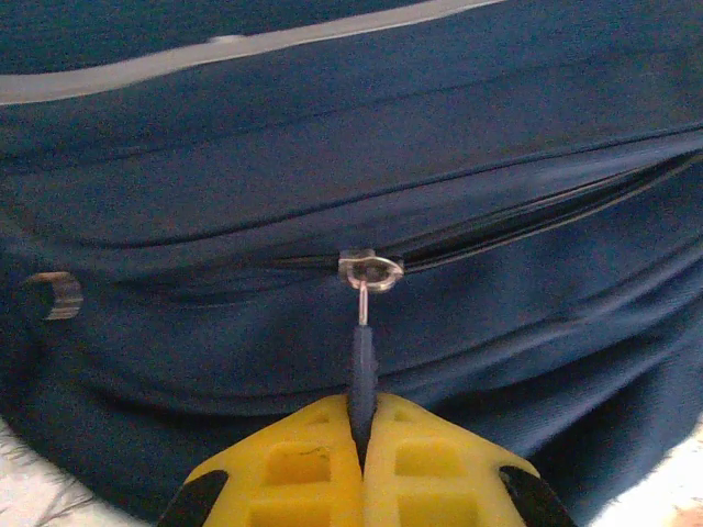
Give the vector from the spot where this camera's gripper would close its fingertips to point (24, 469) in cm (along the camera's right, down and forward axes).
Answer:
(-12.6, 4.3, 6.6)

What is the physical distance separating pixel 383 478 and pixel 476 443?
1.8 centimetres

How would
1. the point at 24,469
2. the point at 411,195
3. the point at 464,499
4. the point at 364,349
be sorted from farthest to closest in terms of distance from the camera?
the point at 24,469 → the point at 411,195 → the point at 364,349 → the point at 464,499

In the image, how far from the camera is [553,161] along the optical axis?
0.131 metres

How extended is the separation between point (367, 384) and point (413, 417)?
0.011 meters

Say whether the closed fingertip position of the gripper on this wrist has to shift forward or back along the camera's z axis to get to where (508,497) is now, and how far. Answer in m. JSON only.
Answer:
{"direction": "back", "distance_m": 0.037}

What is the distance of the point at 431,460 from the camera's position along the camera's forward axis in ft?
0.238

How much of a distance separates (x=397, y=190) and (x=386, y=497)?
85 millimetres

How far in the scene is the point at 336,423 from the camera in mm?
79

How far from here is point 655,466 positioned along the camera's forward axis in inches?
6.83

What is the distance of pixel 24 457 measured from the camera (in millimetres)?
161

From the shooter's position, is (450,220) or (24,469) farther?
(24,469)

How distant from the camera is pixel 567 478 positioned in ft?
0.533

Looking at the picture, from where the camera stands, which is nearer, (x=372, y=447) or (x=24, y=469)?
(x=372, y=447)

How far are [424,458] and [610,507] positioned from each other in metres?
0.146

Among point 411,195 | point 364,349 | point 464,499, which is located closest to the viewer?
point 464,499

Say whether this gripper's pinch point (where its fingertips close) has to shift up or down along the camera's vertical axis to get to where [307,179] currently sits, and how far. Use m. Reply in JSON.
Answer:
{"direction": "up", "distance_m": 0.059}

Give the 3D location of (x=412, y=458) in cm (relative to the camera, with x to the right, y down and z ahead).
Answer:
(1.0, 3.3, 7.2)

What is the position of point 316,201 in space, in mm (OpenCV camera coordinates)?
(-11, -18, 121)

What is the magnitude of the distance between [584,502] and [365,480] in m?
0.141

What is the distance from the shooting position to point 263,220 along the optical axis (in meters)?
0.121

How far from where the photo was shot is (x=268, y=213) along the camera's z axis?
121 millimetres

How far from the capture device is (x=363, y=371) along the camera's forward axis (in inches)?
3.13

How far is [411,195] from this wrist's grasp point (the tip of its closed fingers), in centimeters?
6.4

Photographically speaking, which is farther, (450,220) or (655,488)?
(655,488)

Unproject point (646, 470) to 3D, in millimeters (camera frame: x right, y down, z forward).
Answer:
(117, 83, 171)

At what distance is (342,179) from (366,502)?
0.088 metres
